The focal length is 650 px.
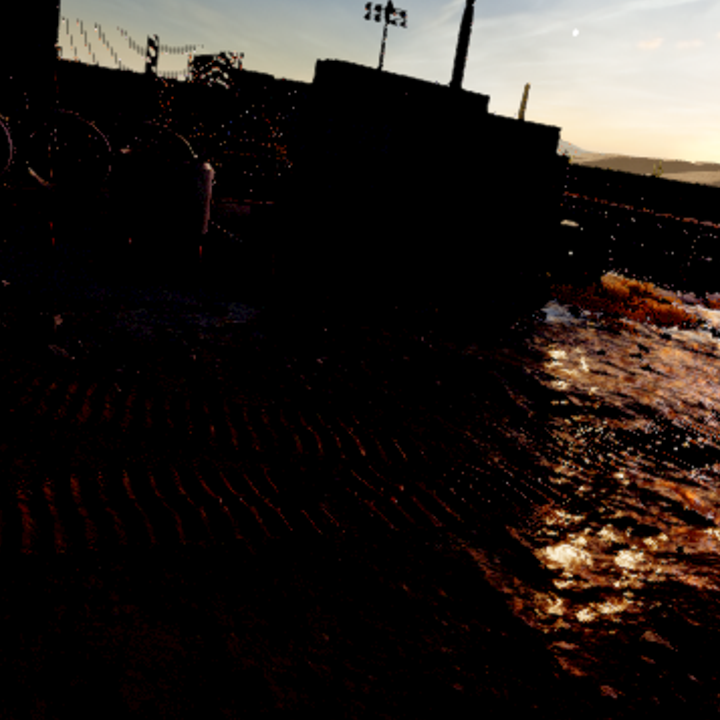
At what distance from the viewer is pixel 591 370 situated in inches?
285

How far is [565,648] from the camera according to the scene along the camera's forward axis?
319 cm

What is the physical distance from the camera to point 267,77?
44001mm

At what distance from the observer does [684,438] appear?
220 inches

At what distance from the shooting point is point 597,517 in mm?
4443

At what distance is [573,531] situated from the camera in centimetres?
426

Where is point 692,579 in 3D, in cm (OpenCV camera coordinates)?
(183, 118, 366)

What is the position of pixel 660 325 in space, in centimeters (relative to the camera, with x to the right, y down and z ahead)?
(470, -57, 991)

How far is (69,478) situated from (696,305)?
11839mm

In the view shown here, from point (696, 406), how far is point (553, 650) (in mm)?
4282

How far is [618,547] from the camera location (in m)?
4.14

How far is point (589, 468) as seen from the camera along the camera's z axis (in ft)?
16.3

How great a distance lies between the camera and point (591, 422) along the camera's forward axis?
585 cm

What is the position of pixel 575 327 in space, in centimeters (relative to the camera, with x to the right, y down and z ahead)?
(310, -49, 915)

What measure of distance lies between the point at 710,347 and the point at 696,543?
605 cm
